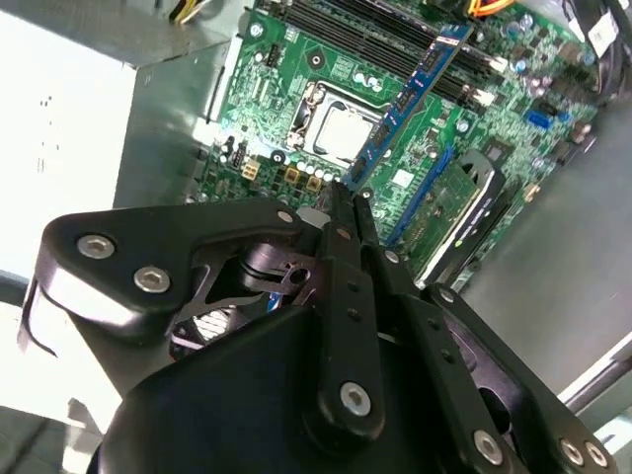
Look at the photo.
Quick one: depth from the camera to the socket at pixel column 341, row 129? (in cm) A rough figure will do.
28
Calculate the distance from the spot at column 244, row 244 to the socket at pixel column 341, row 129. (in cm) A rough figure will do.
19
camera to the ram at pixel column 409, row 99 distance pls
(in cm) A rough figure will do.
17
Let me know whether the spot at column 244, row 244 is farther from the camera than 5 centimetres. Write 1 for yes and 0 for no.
1
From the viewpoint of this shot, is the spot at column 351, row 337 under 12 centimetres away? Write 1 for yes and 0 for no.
1
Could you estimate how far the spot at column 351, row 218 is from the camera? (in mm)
148
